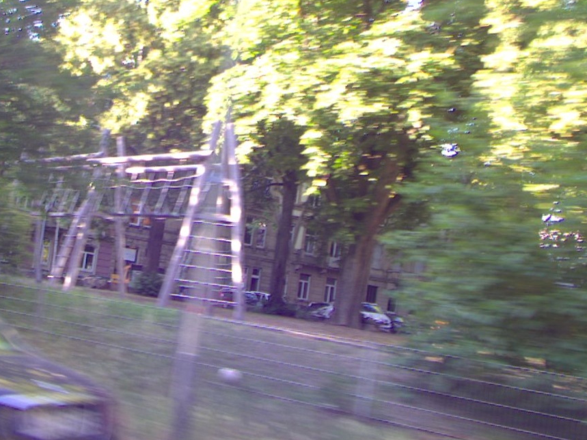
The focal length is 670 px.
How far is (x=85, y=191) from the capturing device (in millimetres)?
8710

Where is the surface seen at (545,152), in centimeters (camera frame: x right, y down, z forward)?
(262, -66, 788)

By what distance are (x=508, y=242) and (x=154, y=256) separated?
20220 mm

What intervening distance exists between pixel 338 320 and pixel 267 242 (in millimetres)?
33454

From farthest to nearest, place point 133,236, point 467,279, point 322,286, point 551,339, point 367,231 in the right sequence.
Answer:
point 322,286 > point 133,236 > point 367,231 > point 551,339 > point 467,279

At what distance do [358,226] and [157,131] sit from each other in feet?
24.9

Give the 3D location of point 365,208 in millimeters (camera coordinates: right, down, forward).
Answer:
(2352, -331, 24026)

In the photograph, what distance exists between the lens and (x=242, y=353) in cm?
997

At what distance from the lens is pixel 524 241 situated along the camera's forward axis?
8.39 m

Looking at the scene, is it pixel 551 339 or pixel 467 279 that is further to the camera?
pixel 551 339

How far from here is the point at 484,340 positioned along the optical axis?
784 centimetres

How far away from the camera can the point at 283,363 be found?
31.8ft

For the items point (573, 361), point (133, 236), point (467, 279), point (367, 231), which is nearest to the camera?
point (573, 361)

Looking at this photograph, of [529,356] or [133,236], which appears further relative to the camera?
[133,236]

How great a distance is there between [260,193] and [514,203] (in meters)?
25.4

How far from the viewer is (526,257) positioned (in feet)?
26.5

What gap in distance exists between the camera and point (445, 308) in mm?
8882

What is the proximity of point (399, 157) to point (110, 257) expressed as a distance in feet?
110

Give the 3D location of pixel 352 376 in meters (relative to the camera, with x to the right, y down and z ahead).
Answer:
(0.78, 2.07, 9.39)

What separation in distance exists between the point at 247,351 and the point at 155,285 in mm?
16594

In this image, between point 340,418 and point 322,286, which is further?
point 322,286

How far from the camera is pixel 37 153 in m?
8.14

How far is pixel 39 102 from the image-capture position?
8.83m
